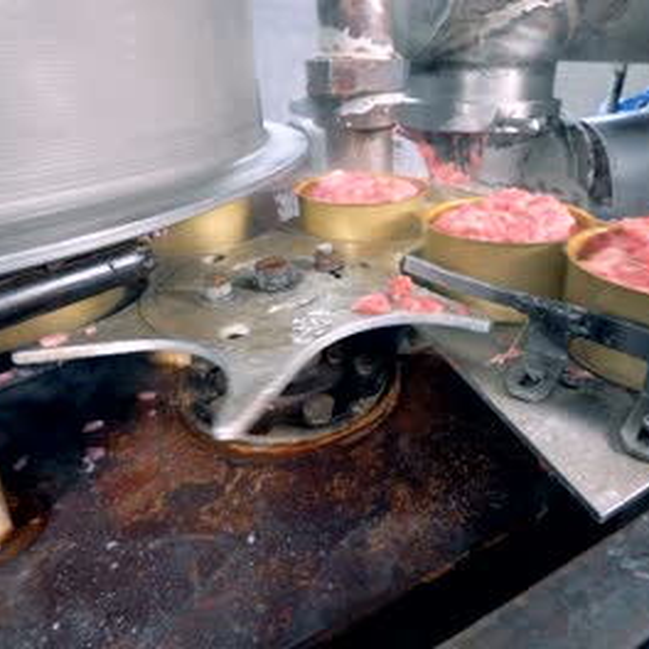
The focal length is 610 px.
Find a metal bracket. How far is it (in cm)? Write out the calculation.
Pixel: (254, 320)
Opposite edges: (13, 360), (485, 320)
Apparent size = √((485 − 13)² + (360 − 320)²) = 474 px
True size ≈ 19.7 cm
Distance = focal length × true size ÷ apparent size = 610 × 19.7 ÷ 474 = 25.4 cm
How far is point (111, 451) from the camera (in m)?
0.253
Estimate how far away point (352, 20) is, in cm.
37.0
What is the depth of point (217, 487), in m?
0.236
